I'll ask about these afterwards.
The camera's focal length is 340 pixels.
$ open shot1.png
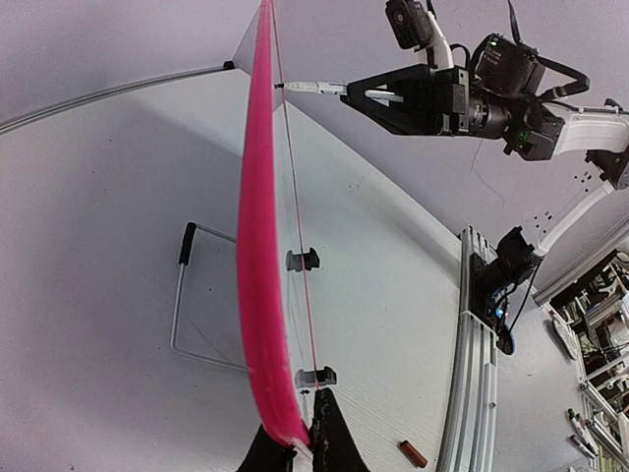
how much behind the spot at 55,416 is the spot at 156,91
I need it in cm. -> 35.7
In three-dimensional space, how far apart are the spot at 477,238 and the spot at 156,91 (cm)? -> 78.8
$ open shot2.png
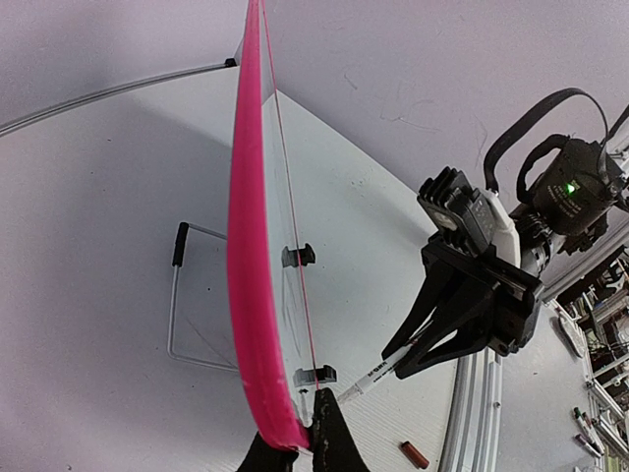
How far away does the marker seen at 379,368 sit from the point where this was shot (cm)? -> 20.4
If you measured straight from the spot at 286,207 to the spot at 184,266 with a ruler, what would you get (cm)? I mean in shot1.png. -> 20.4
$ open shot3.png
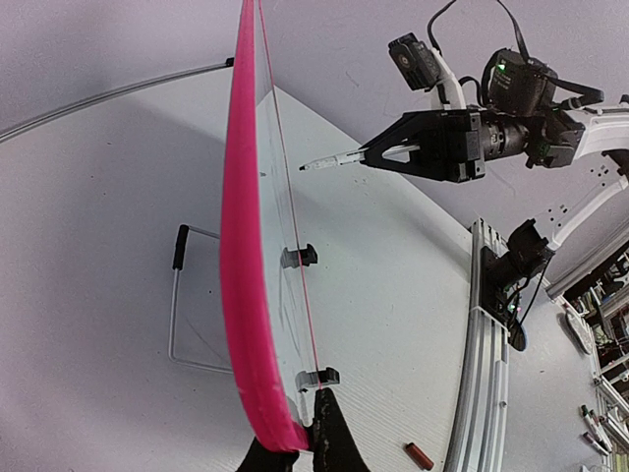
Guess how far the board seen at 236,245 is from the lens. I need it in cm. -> 5.0
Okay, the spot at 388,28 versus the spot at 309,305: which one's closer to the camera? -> spot at 309,305
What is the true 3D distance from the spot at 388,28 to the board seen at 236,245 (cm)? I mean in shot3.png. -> 73.6
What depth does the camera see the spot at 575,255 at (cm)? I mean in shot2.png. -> 67.4
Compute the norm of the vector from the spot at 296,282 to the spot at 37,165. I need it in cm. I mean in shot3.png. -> 36.6
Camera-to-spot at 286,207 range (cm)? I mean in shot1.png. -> 50.8
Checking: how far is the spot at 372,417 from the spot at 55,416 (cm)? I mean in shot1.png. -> 31.9
